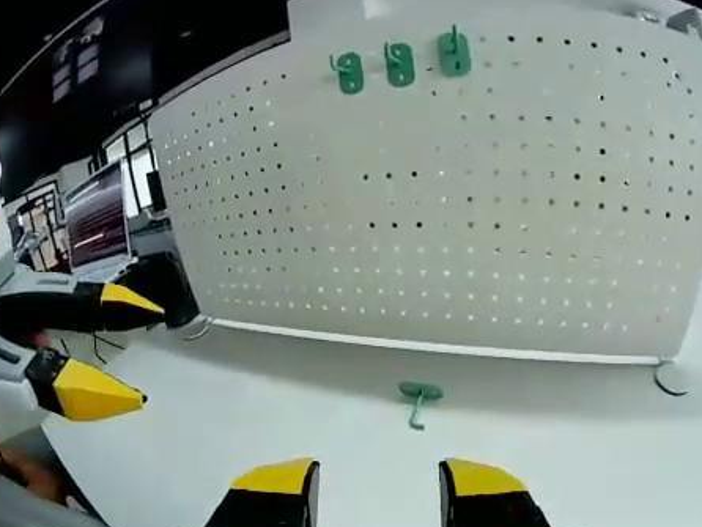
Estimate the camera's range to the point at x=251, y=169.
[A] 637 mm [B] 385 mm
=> [B] 385 mm
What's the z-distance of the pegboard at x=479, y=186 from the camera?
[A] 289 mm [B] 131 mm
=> [A] 289 mm
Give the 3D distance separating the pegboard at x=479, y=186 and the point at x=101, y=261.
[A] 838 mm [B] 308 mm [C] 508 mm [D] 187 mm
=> [A] 838 mm
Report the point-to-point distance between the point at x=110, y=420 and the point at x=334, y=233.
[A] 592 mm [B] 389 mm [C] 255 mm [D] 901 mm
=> [B] 389 mm
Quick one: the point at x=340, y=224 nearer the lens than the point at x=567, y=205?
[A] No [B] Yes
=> [A] No
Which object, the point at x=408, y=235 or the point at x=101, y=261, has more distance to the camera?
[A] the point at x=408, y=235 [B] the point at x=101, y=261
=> [B] the point at x=101, y=261
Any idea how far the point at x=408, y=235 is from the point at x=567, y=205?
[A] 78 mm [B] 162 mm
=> [B] 162 mm
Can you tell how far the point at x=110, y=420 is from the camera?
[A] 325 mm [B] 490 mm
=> [A] 325 mm
